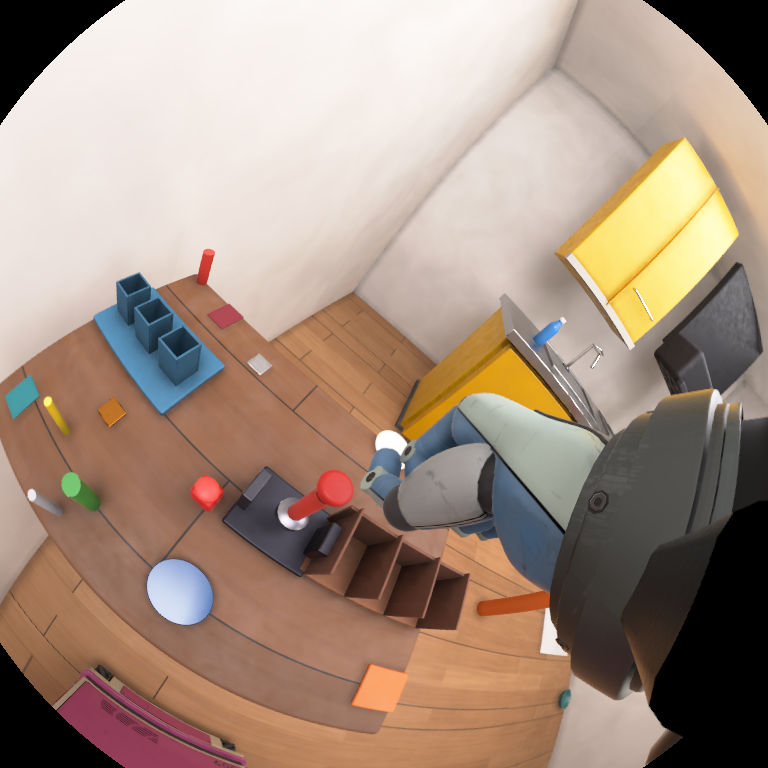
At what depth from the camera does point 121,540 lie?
0.145 m

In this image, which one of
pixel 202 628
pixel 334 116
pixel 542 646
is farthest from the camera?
pixel 542 646

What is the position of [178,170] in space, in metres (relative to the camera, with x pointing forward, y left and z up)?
(0.288, 0.358, 0.372)

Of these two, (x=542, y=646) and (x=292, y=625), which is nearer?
(x=292, y=625)

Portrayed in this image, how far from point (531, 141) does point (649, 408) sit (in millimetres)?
2496

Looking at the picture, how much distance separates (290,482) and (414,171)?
1.522 m

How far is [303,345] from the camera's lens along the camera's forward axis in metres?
1.590

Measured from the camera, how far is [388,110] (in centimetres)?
56.9

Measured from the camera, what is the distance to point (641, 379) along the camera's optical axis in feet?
5.653

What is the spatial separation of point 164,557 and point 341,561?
0.188 metres

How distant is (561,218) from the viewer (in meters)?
1.433

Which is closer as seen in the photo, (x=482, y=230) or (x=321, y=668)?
(x=321, y=668)

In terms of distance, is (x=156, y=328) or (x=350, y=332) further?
(x=350, y=332)

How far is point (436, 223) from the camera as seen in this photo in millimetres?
1786

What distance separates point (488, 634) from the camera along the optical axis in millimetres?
1058

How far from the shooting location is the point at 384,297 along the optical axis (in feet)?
7.363

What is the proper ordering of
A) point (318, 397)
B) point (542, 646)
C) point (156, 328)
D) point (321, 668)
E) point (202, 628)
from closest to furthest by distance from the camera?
point (202, 628)
point (321, 668)
point (156, 328)
point (318, 397)
point (542, 646)

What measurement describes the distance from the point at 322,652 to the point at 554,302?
7.415 ft

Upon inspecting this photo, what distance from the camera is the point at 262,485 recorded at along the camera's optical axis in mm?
227

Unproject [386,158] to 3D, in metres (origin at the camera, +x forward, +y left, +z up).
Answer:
(0.849, -0.010, 0.887)

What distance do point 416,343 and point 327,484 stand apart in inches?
89.01

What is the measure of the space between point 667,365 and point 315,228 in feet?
6.452

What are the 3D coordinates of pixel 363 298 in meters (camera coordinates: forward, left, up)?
(2.312, 0.176, 0.732)
